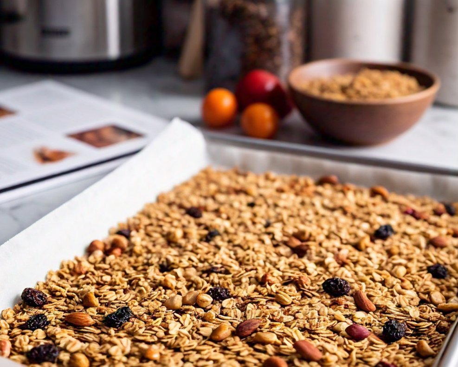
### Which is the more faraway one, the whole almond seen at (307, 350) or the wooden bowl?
wooden bowl

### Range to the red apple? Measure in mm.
958

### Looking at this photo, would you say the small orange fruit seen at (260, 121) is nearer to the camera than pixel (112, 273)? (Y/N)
N

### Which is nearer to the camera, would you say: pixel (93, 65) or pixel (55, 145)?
pixel (55, 145)

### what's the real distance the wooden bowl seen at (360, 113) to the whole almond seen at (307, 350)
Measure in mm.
310

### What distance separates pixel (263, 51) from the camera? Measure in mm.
991

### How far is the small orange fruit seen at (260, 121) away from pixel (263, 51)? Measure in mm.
106

